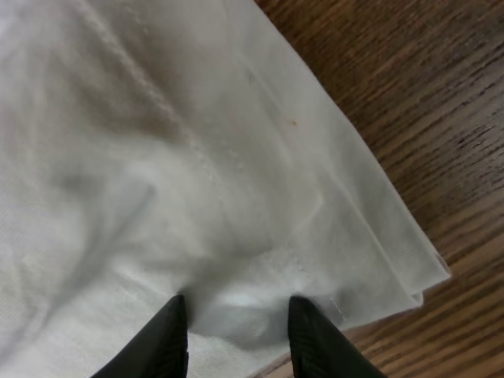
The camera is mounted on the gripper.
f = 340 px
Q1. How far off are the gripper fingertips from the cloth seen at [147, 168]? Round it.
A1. 5 cm

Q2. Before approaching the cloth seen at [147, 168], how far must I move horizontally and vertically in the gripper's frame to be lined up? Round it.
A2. 2 cm to the left and 4 cm up

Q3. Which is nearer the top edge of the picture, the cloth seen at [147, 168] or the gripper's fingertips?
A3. the cloth seen at [147, 168]

